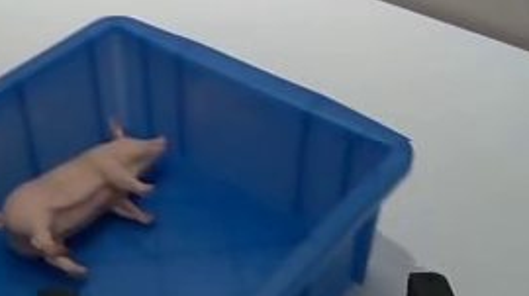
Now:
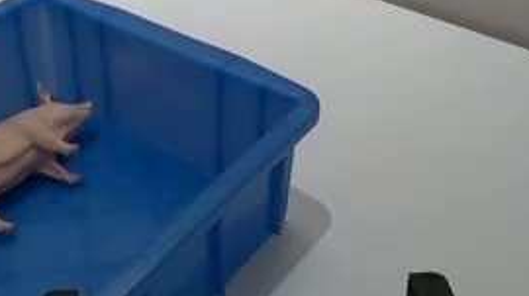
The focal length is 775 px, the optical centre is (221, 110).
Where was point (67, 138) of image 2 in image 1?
[141, 176]
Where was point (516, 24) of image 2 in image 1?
out of view
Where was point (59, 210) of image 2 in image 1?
[132, 252]
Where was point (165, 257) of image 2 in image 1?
out of view
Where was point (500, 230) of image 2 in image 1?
out of view
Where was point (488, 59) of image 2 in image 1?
out of view
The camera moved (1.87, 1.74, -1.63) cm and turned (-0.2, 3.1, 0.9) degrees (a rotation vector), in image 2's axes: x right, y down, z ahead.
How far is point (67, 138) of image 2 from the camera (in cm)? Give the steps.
In image 1: (141, 176)
Lens distortion: small
Without the rotation = (141, 176) rotated by (0.2, -3.1, -0.9) degrees = (99, 175)
Shift in y = 175 - 138 = 37 px
Pixels from centre = 175 - 110 = 65 px
Depth = (focal length * move down - pixels from centre * move ahead) / shift = (775 * 1.74 - 65 * (-1.63)) / 37 = (1348.5 - (-105.95)) / 37 = 1454.45 / 37 = 39.3 cm
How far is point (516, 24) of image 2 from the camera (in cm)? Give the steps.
In image 1: out of view, so can't triangulate
Depth: about 50.8 cm
